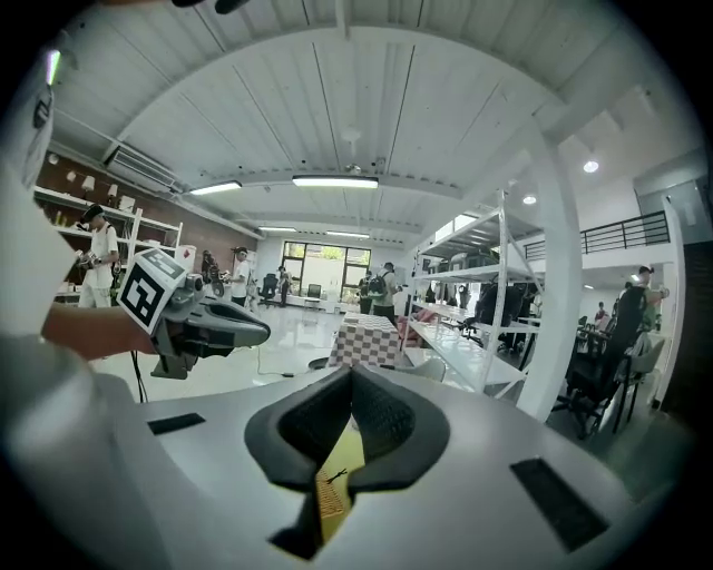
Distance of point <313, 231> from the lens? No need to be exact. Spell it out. Fifteen feet
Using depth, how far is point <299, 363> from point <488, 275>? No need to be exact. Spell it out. Eight feet
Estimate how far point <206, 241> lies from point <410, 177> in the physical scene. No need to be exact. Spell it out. Seventeen feet
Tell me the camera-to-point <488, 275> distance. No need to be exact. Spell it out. Four feet
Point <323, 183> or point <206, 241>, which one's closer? Point <323, 183>
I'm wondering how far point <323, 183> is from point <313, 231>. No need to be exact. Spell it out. Nine feet
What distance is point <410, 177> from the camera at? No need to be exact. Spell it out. Seven feet
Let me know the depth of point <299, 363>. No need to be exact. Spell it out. Seven feet
